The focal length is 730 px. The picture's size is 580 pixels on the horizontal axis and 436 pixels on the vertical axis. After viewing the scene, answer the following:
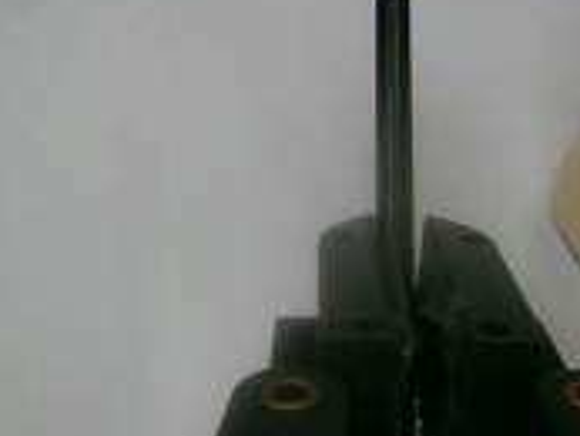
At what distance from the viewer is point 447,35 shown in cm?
28.0

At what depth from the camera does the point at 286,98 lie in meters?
0.266

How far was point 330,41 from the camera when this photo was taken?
0.917ft

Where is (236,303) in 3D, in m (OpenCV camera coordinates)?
(-0.016, 0.027, 0.226)

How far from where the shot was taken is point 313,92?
0.877 ft

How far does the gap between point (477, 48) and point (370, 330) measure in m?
0.219

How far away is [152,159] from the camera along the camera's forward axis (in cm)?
25.4

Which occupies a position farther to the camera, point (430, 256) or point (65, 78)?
point (65, 78)

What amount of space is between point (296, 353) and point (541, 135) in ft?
0.639

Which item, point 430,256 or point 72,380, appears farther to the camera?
point 72,380

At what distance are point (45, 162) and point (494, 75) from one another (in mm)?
164

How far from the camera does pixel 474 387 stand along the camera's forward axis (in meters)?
0.076

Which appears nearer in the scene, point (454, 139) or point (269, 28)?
point (454, 139)

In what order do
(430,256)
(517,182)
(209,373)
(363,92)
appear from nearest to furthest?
1. (430,256)
2. (209,373)
3. (517,182)
4. (363,92)

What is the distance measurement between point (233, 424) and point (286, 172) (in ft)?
0.604

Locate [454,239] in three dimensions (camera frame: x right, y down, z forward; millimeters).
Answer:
(24, 3, 103)

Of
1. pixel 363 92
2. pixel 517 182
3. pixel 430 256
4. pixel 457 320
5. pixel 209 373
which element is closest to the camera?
pixel 457 320

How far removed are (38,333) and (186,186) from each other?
0.218 ft

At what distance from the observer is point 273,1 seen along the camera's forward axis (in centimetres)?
29.1

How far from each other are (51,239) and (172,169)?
0.150ft

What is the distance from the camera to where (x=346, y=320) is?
3.25 inches

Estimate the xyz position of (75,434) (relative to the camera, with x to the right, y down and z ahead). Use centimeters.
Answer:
(-6.1, 6.2, 20.7)

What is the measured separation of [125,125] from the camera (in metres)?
0.261
